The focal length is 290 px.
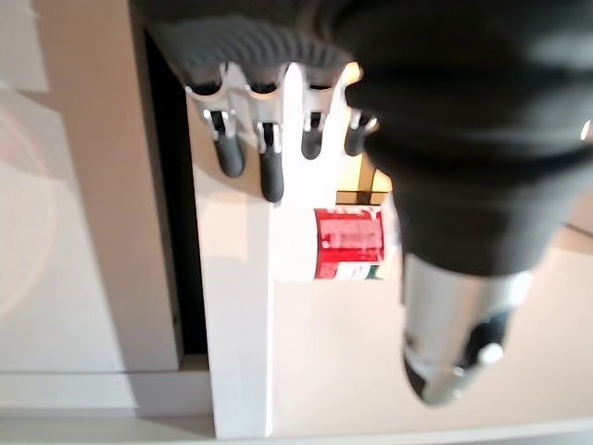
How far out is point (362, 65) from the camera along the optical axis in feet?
0.21

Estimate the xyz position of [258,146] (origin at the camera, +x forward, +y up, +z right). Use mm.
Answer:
(148, 48, -23)

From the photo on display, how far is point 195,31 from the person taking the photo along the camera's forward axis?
71 millimetres

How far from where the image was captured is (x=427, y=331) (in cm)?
8.5

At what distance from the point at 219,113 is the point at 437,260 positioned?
0.10 m

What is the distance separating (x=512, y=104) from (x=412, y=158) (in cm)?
1.9

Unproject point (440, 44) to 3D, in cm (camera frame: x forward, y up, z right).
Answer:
(4.9, 3.3, 2.3)

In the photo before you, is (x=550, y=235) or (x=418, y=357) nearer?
(x=550, y=235)

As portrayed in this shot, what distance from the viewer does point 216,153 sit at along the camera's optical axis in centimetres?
15.8

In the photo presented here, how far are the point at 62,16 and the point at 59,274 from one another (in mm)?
177

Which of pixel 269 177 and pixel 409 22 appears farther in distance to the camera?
pixel 269 177

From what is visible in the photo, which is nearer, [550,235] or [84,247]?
[550,235]

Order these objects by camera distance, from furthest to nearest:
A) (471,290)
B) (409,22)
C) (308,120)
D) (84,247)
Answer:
(84,247)
(308,120)
(471,290)
(409,22)

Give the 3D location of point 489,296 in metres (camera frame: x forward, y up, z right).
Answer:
(0.071, -0.014, 0.045)

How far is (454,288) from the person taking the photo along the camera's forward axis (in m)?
0.07

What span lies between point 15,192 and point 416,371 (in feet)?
0.88

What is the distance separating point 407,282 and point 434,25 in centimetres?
6.2

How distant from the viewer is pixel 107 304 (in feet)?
0.80

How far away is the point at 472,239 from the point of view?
6.3cm

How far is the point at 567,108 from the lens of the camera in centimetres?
4.8

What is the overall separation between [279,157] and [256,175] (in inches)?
0.86

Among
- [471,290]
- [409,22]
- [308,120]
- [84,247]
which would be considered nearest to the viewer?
[409,22]

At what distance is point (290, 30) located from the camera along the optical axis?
0.07m
